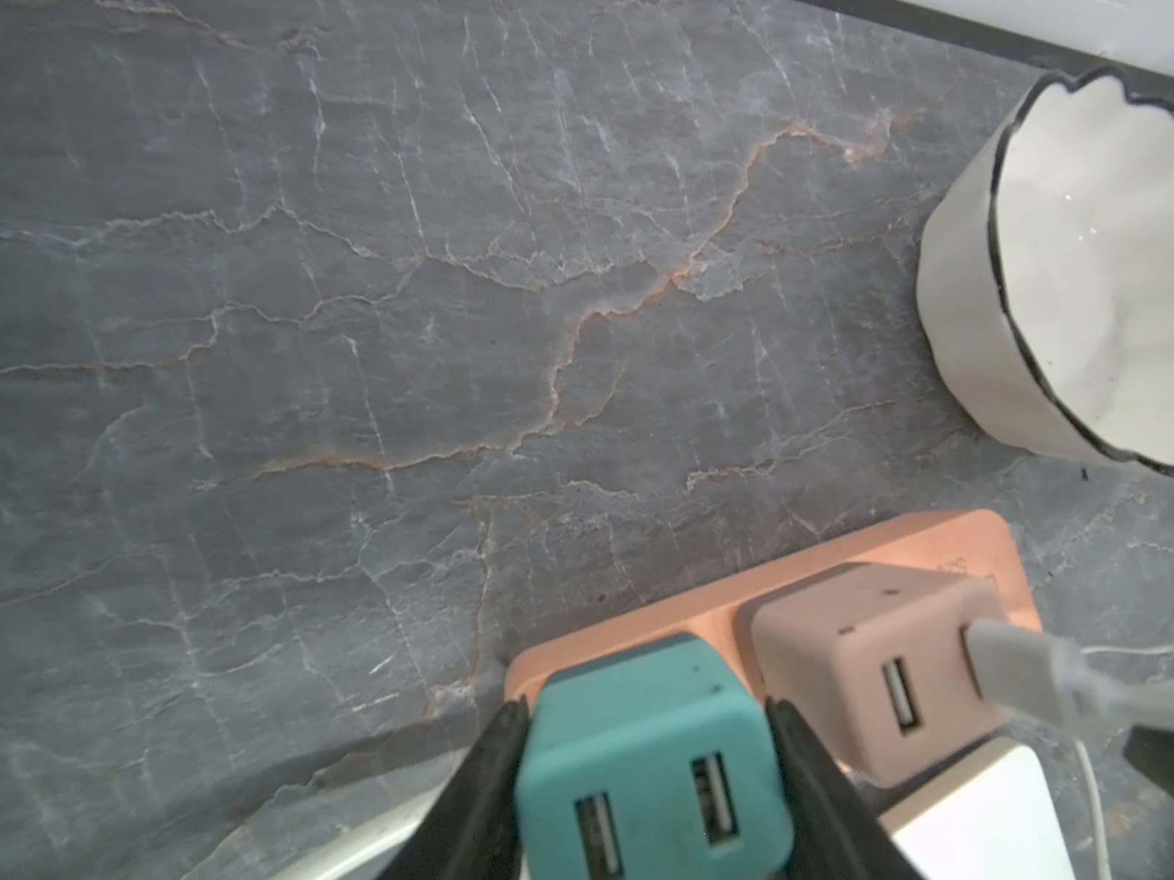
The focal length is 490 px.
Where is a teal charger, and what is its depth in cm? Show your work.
Location: (705, 804)
Edge pixels: (522, 756), (776, 756)
Size in pixels = 776 - 522 = 254 px
True size ~ 3.6 cm
Depth = focal length * true size / size in pixels = 490 * 3.6 / 254 = 6.9 cm
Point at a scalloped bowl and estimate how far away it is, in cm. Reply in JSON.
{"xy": [1092, 285], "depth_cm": 22.1}
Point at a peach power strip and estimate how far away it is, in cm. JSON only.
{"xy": [960, 542], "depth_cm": 15.0}
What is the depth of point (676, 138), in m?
0.179
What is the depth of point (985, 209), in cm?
16.0
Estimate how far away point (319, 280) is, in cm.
14.0
